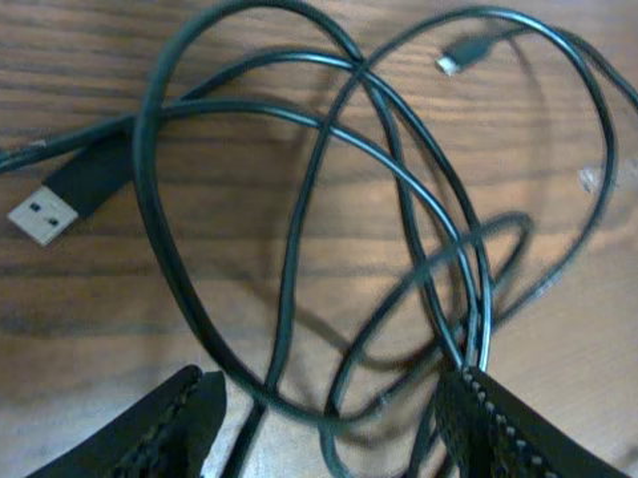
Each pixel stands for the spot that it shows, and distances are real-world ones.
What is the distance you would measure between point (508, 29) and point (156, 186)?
198 millimetres

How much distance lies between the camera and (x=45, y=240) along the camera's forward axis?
12.4cm

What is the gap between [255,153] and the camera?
0.513ft

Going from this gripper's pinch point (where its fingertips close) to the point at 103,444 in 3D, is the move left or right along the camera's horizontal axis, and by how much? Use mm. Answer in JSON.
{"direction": "left", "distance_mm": 33}

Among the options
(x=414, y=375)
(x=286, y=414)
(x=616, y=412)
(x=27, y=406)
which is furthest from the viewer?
(x=616, y=412)

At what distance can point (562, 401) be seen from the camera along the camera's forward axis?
214mm

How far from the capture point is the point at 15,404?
120 mm

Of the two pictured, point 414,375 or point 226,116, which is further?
point 414,375

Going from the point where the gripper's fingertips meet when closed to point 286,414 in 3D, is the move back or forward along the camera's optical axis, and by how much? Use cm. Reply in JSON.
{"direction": "forward", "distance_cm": 5.4}

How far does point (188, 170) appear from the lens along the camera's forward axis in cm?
14.5

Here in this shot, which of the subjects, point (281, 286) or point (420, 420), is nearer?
point (281, 286)

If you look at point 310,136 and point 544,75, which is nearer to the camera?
point 310,136

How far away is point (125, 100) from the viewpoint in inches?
5.48

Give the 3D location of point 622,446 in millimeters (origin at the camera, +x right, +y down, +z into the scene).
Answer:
(168, 115, 231)

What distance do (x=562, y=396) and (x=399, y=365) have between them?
10.4cm

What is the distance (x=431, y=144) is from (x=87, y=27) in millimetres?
134

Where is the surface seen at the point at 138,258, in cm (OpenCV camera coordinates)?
(-5.6, 0.6, 13.6)

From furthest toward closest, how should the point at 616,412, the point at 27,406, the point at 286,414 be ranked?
the point at 616,412
the point at 286,414
the point at 27,406

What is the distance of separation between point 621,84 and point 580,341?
0.539ft

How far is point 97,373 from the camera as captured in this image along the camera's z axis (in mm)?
128

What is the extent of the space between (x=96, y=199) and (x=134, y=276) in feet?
0.084

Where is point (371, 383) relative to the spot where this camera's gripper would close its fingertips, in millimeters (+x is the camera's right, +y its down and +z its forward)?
(19, 22, 72)

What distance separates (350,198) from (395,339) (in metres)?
0.060

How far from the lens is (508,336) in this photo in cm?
20.2

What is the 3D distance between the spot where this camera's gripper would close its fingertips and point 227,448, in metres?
0.067

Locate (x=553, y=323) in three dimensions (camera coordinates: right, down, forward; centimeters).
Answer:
(12.0, 4.3, 21.6)

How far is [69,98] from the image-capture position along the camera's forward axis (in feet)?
0.434
